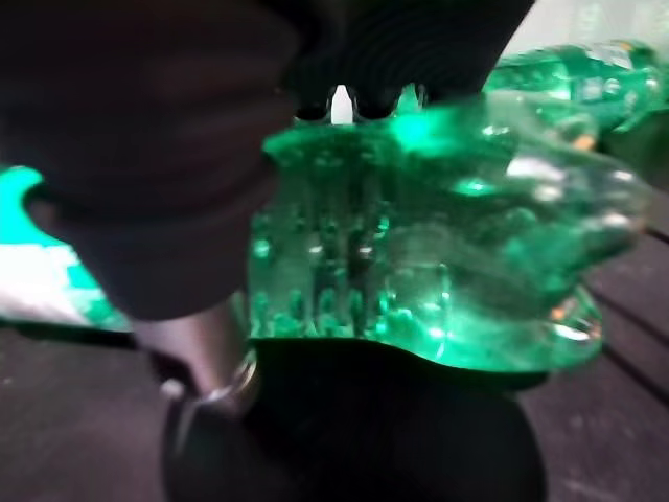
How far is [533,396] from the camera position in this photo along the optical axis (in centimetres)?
11.8

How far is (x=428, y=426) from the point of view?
4.35 inches

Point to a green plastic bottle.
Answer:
(439, 240)

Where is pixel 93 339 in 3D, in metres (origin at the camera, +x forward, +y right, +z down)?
(0.153, -0.104, 0.033)

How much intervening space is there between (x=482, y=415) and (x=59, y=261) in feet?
0.531

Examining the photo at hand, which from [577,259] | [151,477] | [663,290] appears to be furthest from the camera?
[663,290]

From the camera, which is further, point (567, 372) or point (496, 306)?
point (567, 372)

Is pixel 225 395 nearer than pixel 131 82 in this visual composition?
No

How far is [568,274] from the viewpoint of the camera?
8.5 centimetres

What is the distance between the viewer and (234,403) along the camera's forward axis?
0.314ft

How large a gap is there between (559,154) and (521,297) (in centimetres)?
3.7

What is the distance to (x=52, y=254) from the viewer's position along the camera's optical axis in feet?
0.403

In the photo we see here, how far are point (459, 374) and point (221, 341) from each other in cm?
8.5

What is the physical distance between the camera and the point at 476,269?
9.3 centimetres

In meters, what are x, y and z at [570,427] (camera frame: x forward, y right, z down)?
(0.113, 0.086, 0.055)

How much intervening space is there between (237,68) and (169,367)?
6.7 centimetres

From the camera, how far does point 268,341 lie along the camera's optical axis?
119 millimetres

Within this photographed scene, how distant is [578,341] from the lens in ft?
0.309
